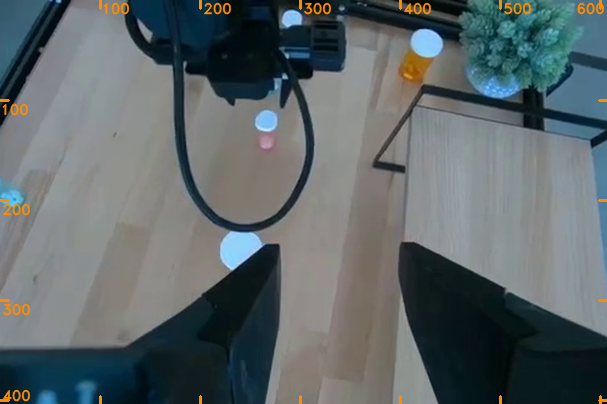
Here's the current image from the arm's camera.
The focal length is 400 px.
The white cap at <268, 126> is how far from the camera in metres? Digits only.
0.482

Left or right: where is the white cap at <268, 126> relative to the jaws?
left

